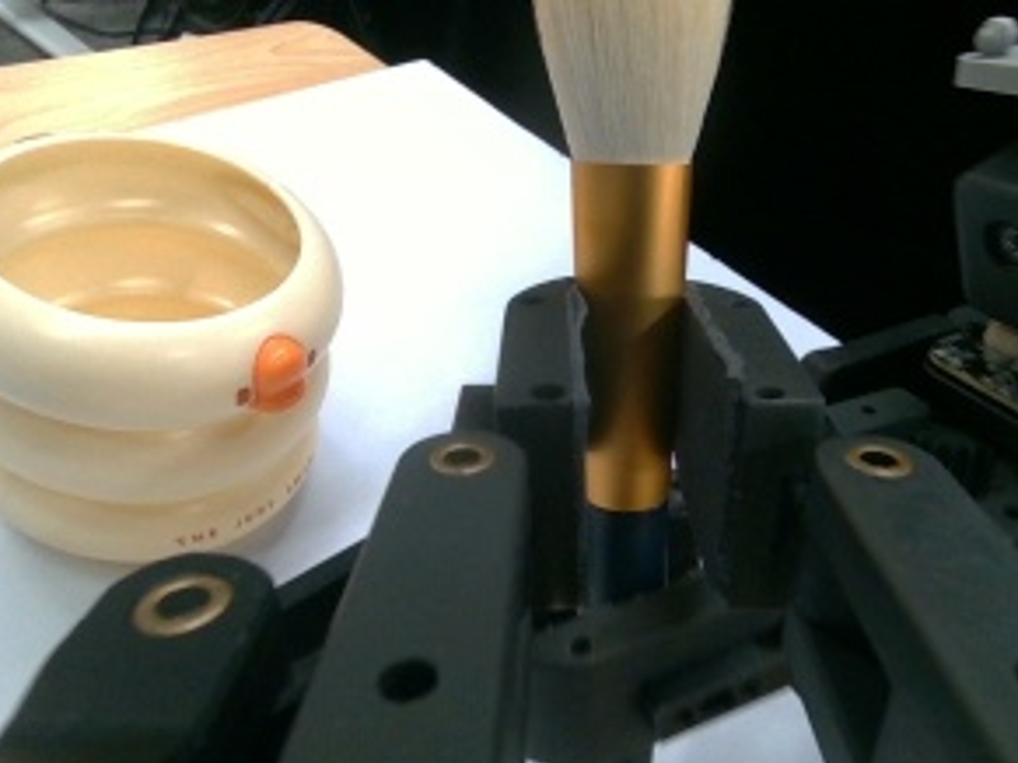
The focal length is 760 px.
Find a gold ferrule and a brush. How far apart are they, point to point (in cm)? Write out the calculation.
Gold ferrule: at (631, 197), depth: about 9.6 cm
Brush: at (631, 50), depth: about 9.1 cm
Gap across the image: about 1.6 cm
Depth gap = 9.6 - 9.1 = 0.5 cm
Distance = sqrt(gap across the image^2 + depth gap^2) = sqrt(1.6^2 + 0.5^2) = 1.7 cm
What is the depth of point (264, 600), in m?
0.06
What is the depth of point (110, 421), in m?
0.18
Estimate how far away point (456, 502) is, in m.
0.07
